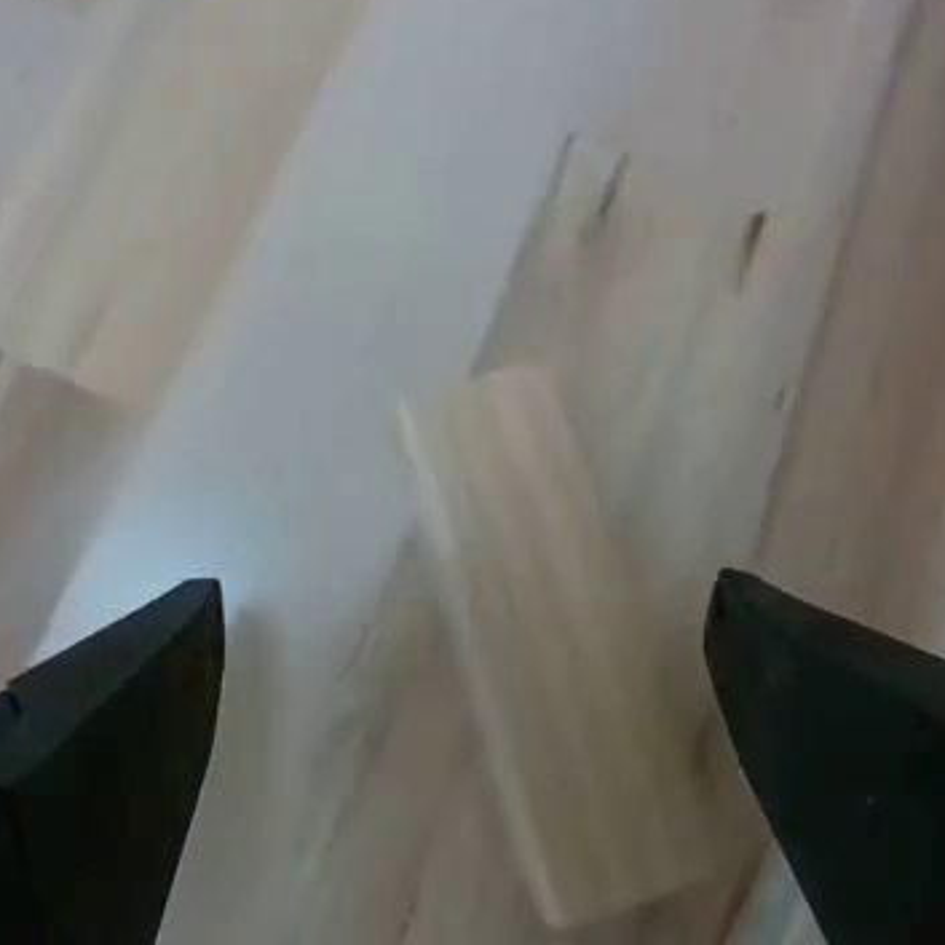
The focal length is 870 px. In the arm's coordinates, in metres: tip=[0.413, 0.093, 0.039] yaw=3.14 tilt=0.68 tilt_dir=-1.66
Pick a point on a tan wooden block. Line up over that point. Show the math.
Tan wooden block: at (547, 638)
Spot straight below the gripper: (436, 652)
Gap right in the image ≈ 0.018 m
Gap up in the image ≈ 0.002 m
Image right, in the arm's axes = (cos(yaw), sin(yaw)) = (cos(3.14), sin(3.14)) = (-1.000, 0.002)
Image up, in the arm's axes = (-sin(yaw), cos(yaw)) = (-0.002, -1.000)
Move = gap right * image right + gap up * image up = 0.018 * (-1.000, 0.002) + 0.002 * (-0.002, -1.000) = (-0.018, -0.002) m
New position = tip + move = (0.413, 0.093) + (-0.018, -0.002) = (0.395, 0.091) m
Length of the move = sqrt((-0.018)^2 + (-0.002)^2) = 0.018 m
Lined up before the move (within 0.02 m)? 0.018 < 0.02, so yes
